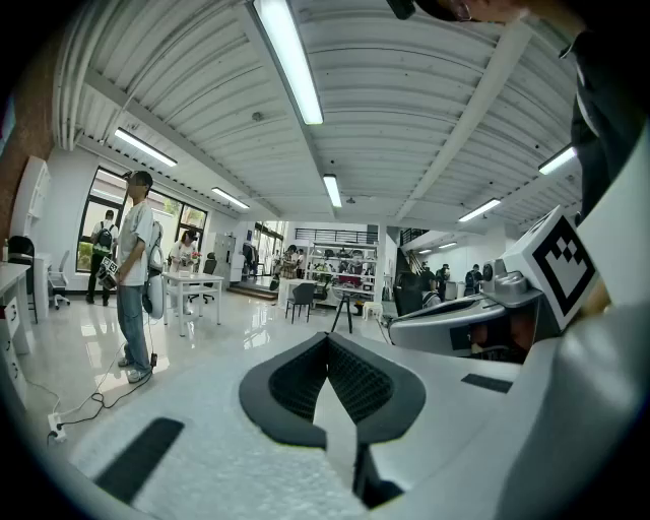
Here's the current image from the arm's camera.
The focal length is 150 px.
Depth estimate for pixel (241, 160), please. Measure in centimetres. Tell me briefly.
Roughly 232 cm from the viewpoint.
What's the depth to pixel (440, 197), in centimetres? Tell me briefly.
Roughly 282 cm from the viewpoint.
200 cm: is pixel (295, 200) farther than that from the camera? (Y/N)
Y
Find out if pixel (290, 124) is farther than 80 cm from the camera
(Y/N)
Y
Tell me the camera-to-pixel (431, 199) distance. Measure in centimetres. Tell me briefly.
About 300 cm from the camera.
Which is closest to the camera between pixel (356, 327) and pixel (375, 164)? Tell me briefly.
It's pixel (375, 164).
